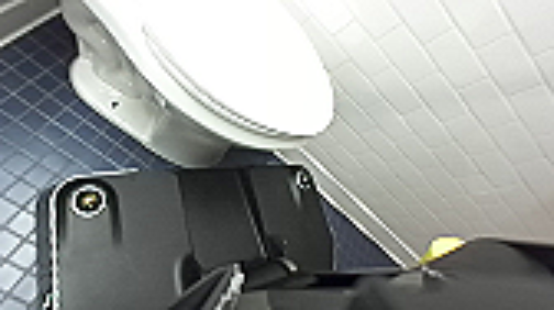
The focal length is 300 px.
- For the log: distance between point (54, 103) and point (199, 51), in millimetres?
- roughly 531mm
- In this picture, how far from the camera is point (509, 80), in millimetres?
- roughly 681mm
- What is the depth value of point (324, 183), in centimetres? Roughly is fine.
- roughly 125cm
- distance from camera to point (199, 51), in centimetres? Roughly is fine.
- roughly 54cm
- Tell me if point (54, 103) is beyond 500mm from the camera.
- yes
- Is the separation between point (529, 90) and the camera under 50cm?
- no
